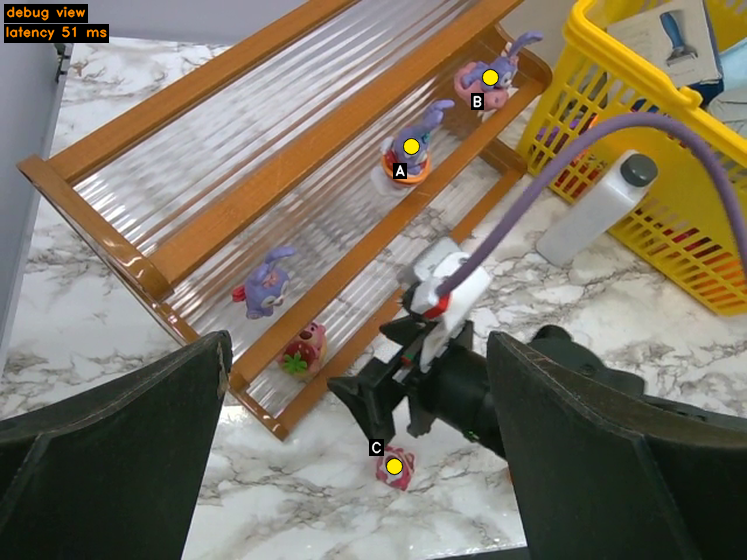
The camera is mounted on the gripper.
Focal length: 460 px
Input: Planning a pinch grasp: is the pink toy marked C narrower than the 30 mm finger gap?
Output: Nope.
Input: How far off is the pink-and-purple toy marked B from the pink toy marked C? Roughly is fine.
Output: The Euclidean distance from the pink toy marked C to the pink-and-purple toy marked B measures 418 mm.
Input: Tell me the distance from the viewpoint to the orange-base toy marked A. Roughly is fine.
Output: The camera sees the orange-base toy marked A at a depth of 382 mm.
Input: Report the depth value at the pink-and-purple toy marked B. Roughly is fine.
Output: Measured from the camera, the pink-and-purple toy marked B is 472 mm away.
